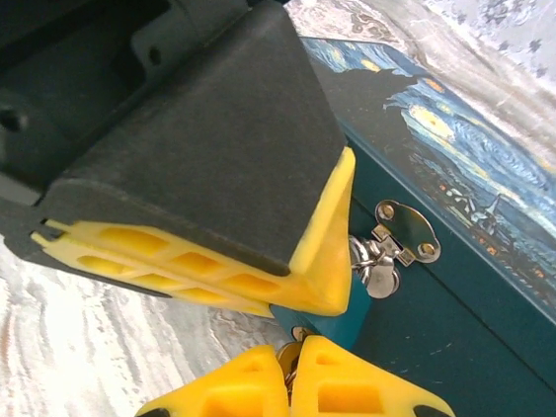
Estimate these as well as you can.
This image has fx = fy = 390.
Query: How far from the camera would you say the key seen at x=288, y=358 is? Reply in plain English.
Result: I'd estimate 0.082 m.
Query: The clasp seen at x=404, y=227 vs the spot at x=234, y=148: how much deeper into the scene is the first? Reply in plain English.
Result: 0.051 m, approximately.
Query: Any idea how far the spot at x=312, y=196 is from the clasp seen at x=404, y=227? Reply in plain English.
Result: My estimate is 0.050 m.
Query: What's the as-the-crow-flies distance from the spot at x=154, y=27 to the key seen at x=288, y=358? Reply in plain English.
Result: The distance is about 0.068 m.
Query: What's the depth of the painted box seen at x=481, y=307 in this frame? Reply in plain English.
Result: Somewhere near 0.105 m.
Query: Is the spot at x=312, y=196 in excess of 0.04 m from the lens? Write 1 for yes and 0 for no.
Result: 1
